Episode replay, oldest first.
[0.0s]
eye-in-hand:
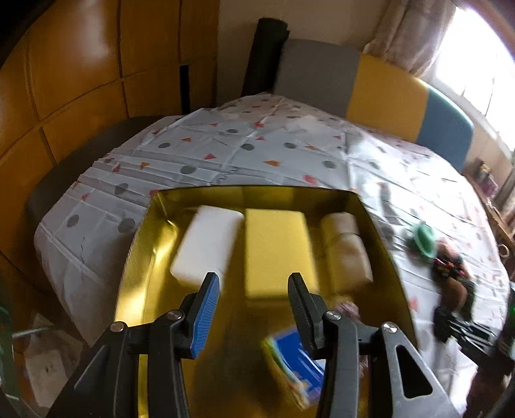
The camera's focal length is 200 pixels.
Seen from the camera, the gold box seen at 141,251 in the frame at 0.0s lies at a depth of 19 cm.
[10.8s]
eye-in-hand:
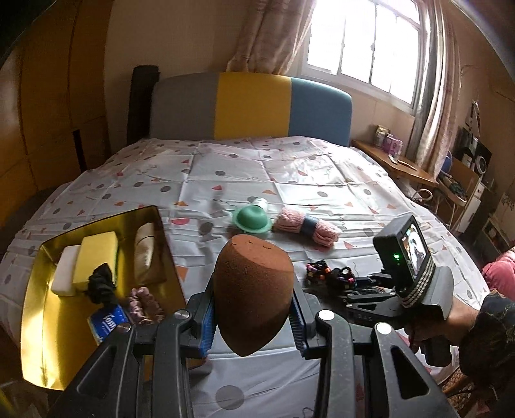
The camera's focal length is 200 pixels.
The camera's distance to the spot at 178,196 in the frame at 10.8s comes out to 44 cm.
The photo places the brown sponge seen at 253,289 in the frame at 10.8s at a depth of 8 cm.
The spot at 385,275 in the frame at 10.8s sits 24 cm from the camera.
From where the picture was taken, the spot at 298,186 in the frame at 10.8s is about 54 cm away.
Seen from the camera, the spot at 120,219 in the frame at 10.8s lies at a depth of 29 cm.
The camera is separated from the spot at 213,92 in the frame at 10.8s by 84 cm.
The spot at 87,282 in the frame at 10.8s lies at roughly 20 cm from the camera.
